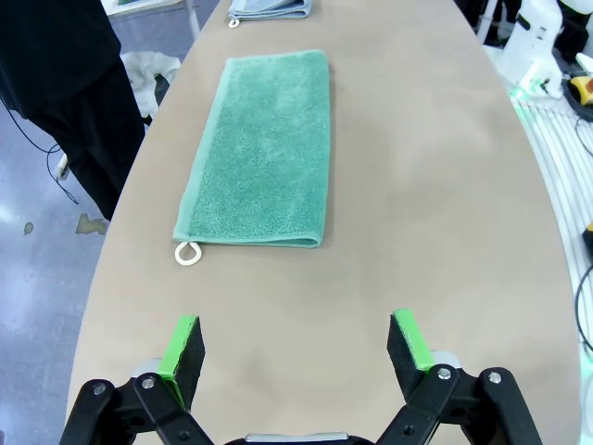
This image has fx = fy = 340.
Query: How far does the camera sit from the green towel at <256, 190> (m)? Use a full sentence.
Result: The camera is separated from the green towel at <256, 190> by 0.403 m.
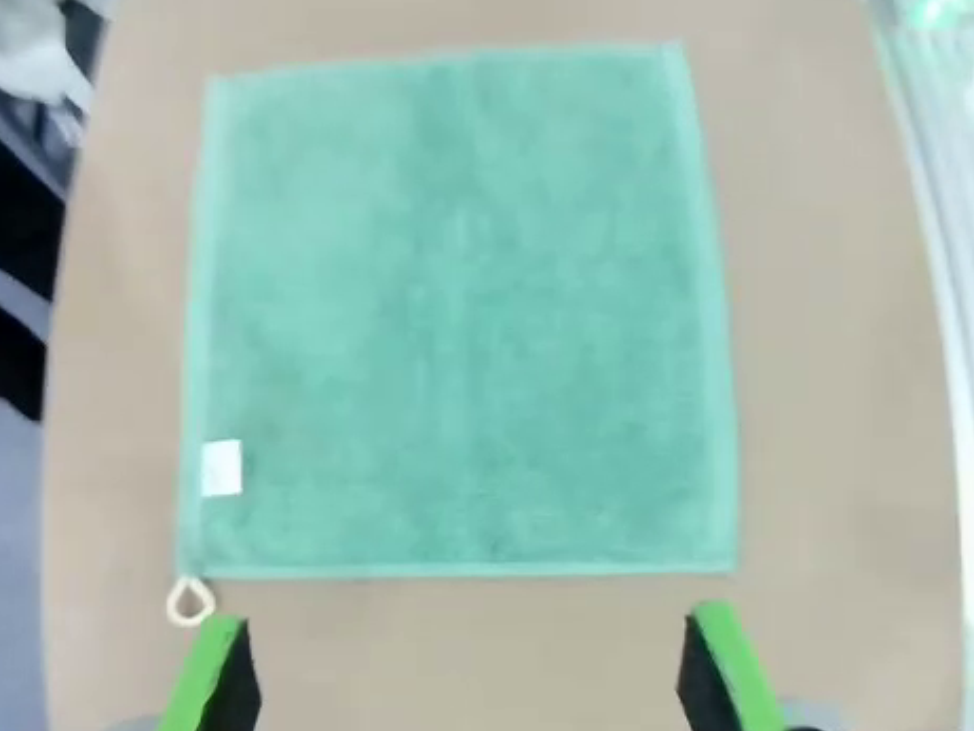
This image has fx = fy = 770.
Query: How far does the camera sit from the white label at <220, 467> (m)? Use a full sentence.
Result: The camera is separated from the white label at <220, 467> by 0.457 m.
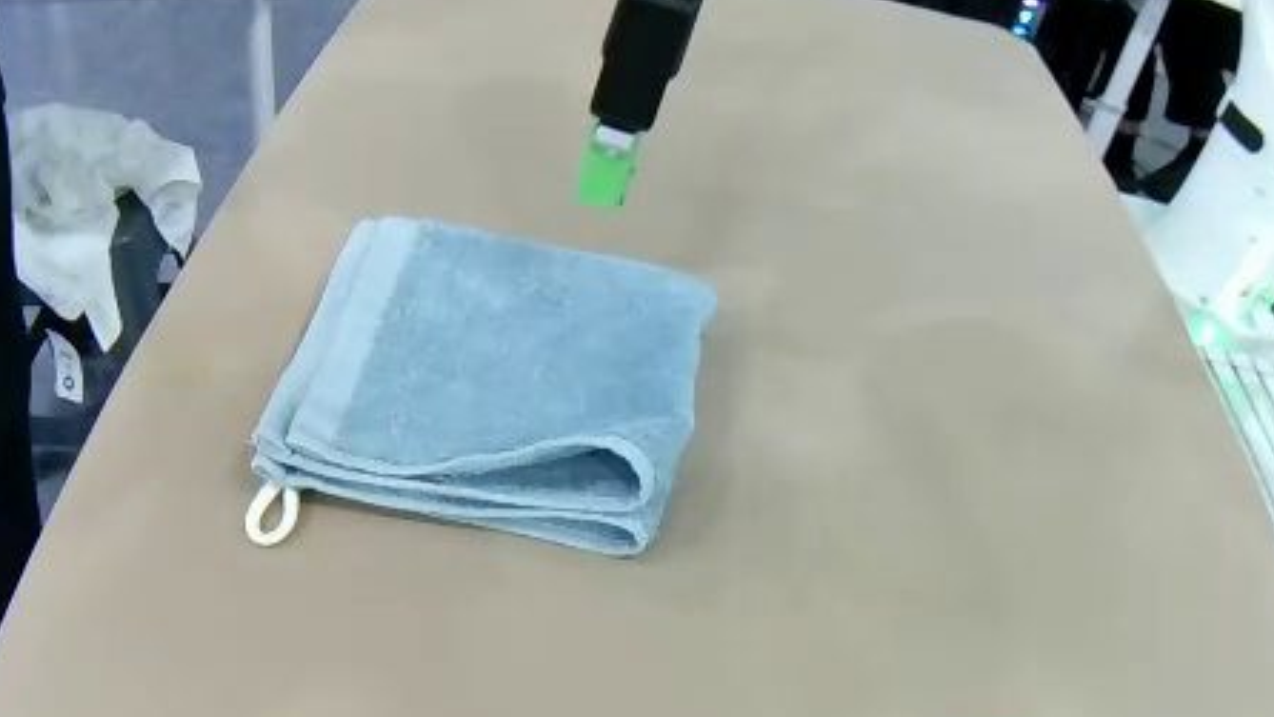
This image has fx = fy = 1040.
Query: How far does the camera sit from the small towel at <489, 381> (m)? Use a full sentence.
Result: The camera is separated from the small towel at <489, 381> by 0.479 m.
